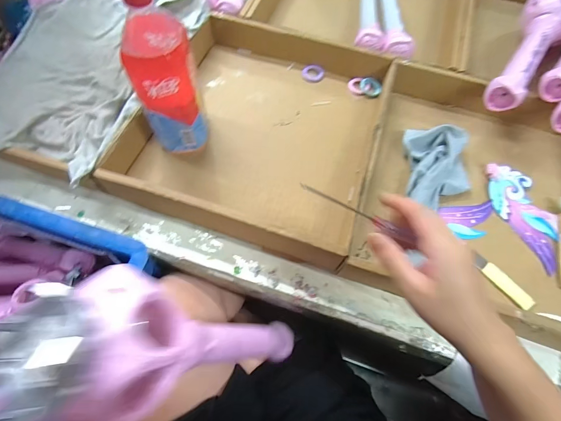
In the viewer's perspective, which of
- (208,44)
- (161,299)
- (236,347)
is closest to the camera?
(161,299)

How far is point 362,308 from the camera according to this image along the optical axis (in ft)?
1.303

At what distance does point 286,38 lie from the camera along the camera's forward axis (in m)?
0.549

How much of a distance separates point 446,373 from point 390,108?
0.409m

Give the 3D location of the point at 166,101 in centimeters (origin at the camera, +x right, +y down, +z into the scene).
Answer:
(-14.3, -13.6, 38.2)

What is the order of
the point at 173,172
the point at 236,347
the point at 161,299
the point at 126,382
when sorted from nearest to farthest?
the point at 126,382 < the point at 161,299 < the point at 236,347 < the point at 173,172

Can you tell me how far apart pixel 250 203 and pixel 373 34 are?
38.1cm

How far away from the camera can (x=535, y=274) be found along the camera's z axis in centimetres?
42.6

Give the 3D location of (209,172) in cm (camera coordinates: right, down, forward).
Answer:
(-10.8, -5.7, 46.7)

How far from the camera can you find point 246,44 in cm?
57.7

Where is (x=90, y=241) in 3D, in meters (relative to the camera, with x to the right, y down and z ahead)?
(-0.240, 0.039, 0.383)

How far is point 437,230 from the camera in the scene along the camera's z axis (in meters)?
0.251

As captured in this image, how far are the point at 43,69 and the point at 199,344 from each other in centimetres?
48.1

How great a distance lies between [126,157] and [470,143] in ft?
1.791

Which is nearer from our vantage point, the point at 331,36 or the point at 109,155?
the point at 109,155

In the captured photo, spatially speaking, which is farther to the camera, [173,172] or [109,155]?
[173,172]

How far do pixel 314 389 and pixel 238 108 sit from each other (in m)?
0.445

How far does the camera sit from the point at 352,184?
469mm

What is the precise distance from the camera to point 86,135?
17.03 inches

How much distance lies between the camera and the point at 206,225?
42.1cm

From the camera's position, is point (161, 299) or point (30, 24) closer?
point (161, 299)

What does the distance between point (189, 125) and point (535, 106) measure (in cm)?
56.2

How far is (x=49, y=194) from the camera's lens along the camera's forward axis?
44.4cm
